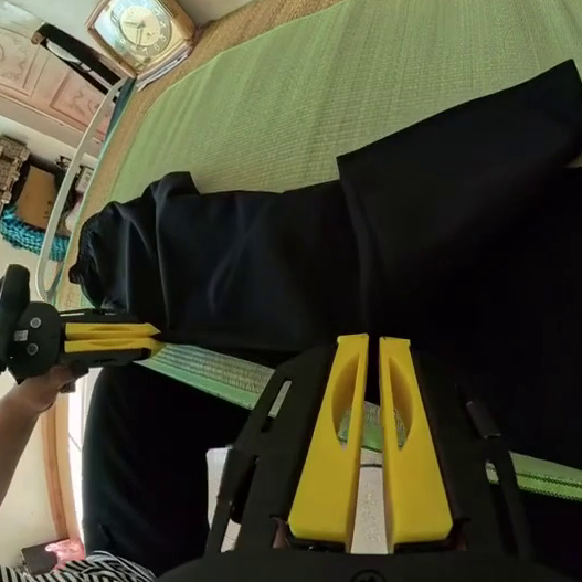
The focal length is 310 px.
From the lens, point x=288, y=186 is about 41.0 centimetres away.
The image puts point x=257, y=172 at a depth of 45.7 centimetres.
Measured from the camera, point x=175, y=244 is 45.0 centimetres away.
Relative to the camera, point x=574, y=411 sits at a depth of 15.7 centimetres.
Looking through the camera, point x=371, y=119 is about 36.4 centimetres away.
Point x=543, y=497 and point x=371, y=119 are 45.1 centimetres apart.
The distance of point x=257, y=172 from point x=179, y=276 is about 18.4 centimetres.
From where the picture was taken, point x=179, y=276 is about 44.0 centimetres away.
